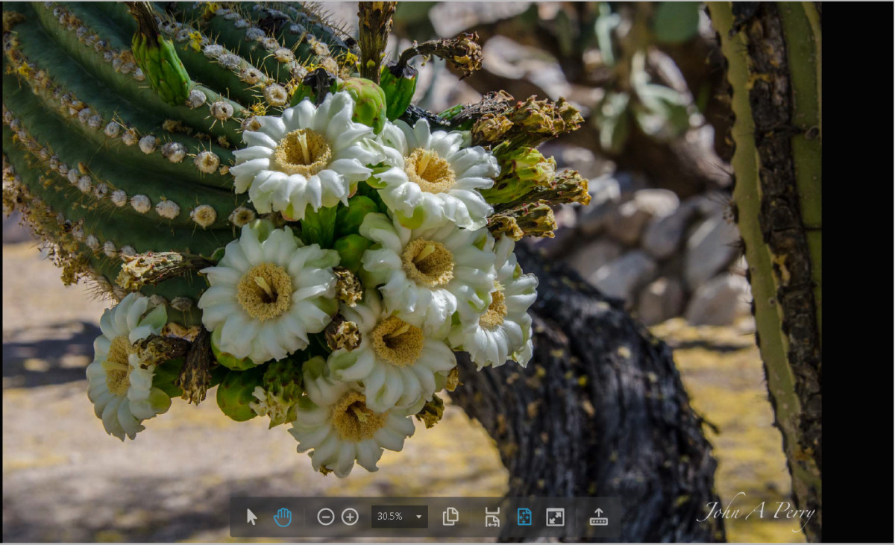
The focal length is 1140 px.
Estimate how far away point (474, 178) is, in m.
0.67
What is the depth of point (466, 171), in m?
0.68
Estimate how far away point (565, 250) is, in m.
2.37
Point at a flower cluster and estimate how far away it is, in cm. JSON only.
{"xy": [341, 285], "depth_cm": 65.3}
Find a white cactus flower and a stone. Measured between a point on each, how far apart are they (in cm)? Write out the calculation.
White cactus flower: pixel (303, 156), depth ≈ 66.3 cm
Stone: pixel (710, 250), depth ≈ 219.2 cm
Difference across the image ≈ 59.1 cm
Depth difference = 219.2 - 66.3 = 152.9 cm
Straight-line distance = sqrt(difference across the image^2 + depth difference^2) = sqrt(59.1^2 + 152.9^2) = 163.9 cm
